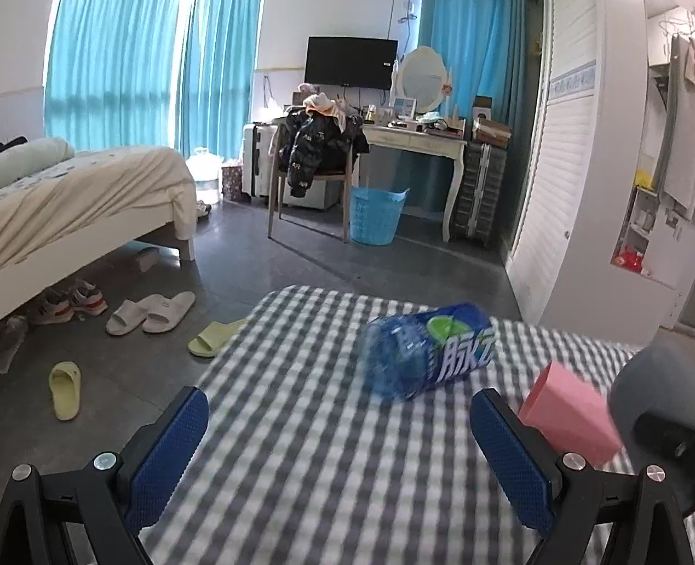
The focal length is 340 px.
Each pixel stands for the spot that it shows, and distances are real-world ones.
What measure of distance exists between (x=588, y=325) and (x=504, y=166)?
1.264 metres

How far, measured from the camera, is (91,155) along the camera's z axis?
4.143ft

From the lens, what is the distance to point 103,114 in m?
2.121

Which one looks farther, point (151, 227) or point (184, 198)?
point (184, 198)

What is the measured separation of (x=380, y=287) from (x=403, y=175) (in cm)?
133.4

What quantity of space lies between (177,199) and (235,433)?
4.687ft

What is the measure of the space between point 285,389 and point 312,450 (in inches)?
2.61

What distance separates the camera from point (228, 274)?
1538 mm

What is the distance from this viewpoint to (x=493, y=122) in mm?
1966

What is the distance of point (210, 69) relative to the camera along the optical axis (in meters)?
2.721

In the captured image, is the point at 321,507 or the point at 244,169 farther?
the point at 244,169

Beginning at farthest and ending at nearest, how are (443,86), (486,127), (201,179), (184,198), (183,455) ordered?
(201,179), (443,86), (486,127), (184,198), (183,455)

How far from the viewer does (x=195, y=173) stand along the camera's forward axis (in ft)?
8.078

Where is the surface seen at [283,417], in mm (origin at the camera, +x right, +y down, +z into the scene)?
(-50, 105, 247)

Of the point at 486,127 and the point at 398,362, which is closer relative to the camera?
the point at 398,362

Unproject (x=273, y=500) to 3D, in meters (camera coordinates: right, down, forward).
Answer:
(-0.047, 0.140, 0.182)

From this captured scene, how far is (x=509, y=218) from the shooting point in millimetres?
2180

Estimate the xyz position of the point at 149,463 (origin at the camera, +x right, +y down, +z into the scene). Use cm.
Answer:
(-4.7, 4.3, 6.2)

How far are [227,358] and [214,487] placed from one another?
5.38 inches

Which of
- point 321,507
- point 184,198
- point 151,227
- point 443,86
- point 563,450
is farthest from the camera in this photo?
point 443,86

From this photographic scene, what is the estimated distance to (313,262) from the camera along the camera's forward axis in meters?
1.752

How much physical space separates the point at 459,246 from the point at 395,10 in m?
1.966

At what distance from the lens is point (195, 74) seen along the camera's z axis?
2769mm
